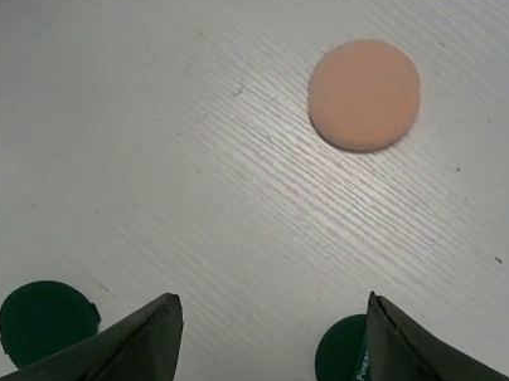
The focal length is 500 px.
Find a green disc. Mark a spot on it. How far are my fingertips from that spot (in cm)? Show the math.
Where the fingertips would meet: pixel (273, 306), depth ≈ 14.9 cm
Green disc: pixel (45, 316), depth ≈ 26.2 cm
Ahead = object depth - fingertip depth = 26.2 - 14.9 = 11.3 cm
Right of the fingertips ≈ -12.6 cm
Down from the fingertips ≈ 1.8 cm
Total distance = √(ahead² + right² + down²) = √(11.3² + (-12.6)² + 1.8²) = 17.0 cm
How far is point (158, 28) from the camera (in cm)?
27.4
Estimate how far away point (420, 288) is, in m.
0.257
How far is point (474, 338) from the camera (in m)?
0.253
